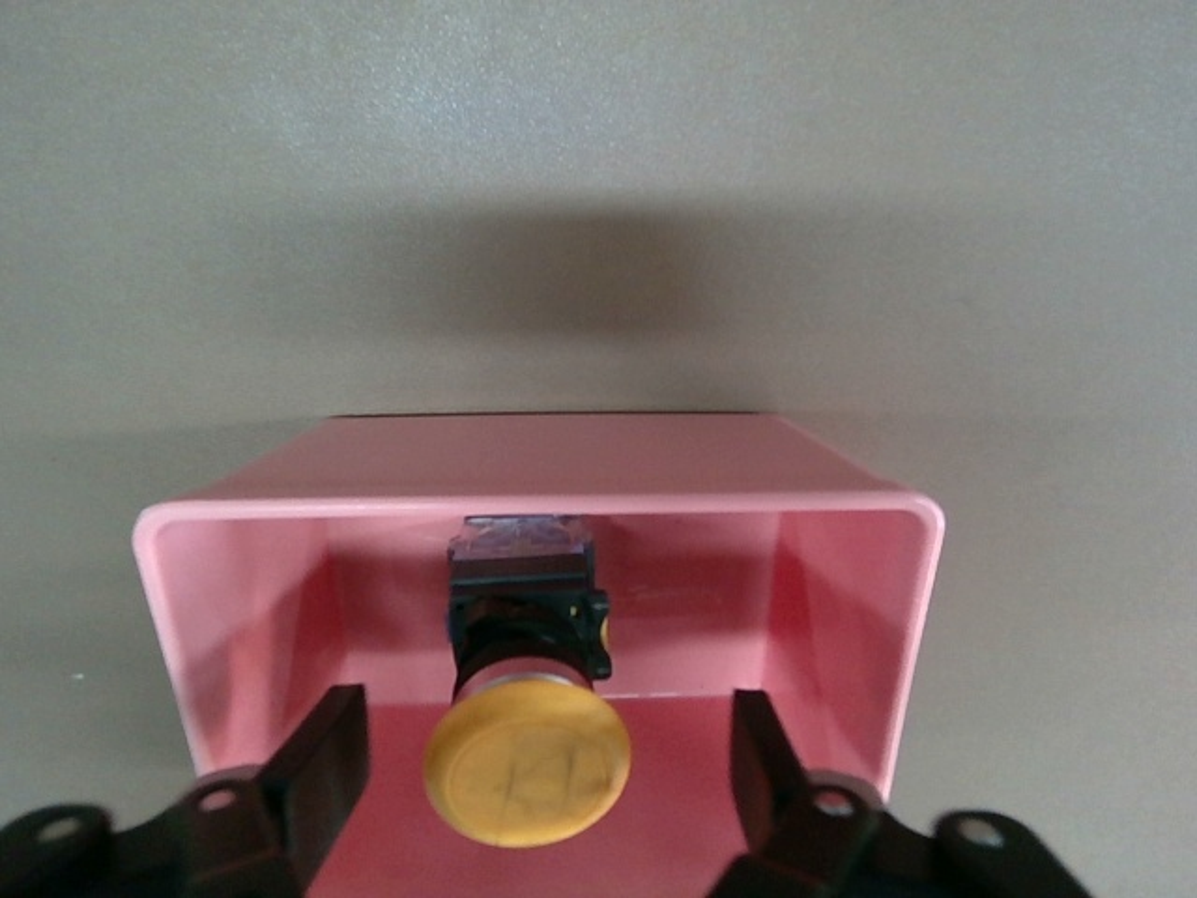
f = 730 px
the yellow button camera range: 5.1 inches
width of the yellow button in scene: 1.5 inches
